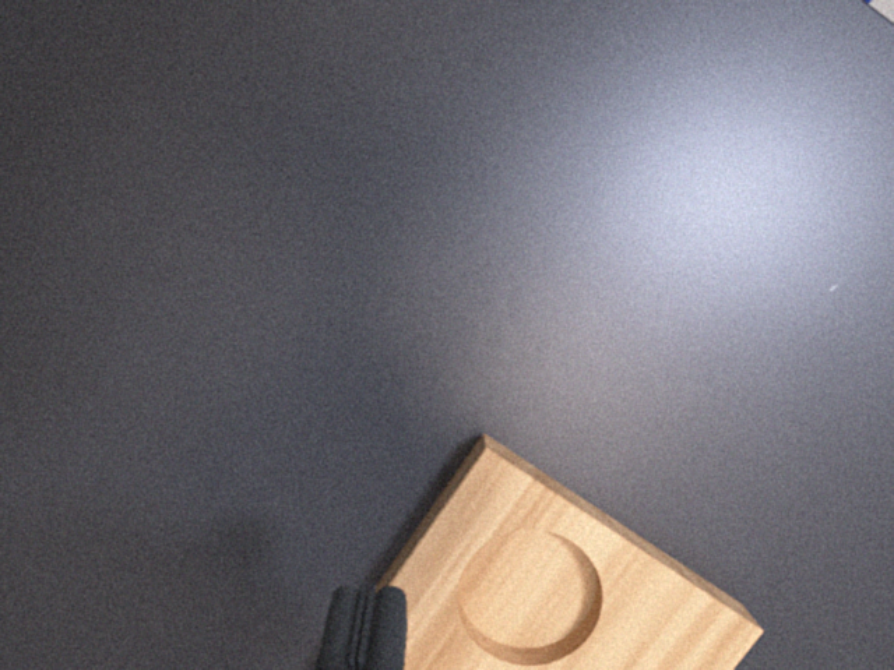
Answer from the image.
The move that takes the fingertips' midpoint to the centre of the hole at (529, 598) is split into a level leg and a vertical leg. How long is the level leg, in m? 0.049
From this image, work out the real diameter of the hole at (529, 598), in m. 0.042
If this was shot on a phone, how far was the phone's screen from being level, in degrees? 7
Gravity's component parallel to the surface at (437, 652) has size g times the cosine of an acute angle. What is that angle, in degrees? 90
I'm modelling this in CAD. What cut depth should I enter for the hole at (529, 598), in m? 0.009
